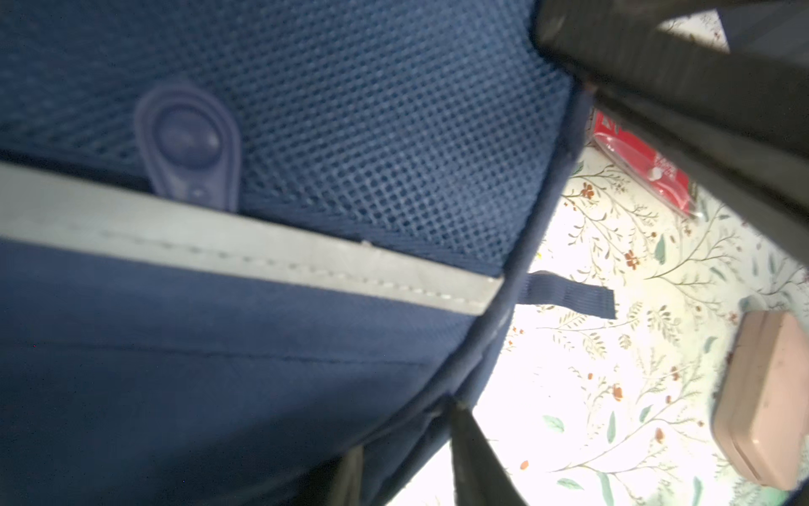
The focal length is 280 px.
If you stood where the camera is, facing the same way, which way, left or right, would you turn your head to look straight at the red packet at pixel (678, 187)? right
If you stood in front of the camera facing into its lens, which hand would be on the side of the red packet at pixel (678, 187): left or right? left
